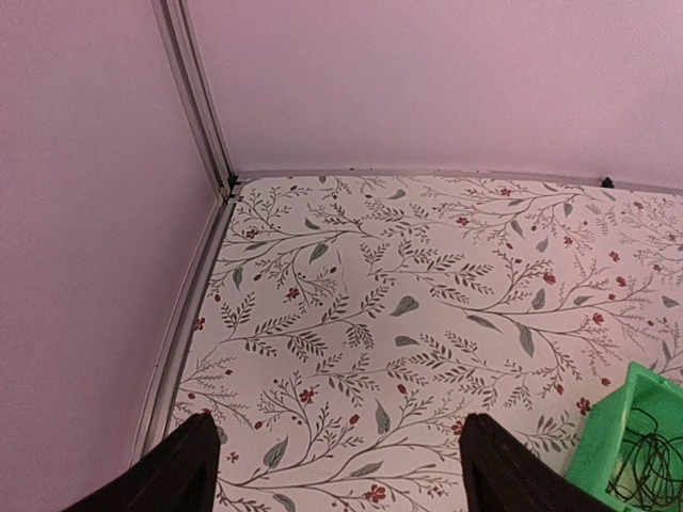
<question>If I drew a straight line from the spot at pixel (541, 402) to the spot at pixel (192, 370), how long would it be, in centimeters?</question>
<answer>About 33.6 centimeters</answer>
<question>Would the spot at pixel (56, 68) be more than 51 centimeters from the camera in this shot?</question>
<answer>No</answer>
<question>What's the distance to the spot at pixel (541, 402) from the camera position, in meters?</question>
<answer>About 0.280 meters</answer>
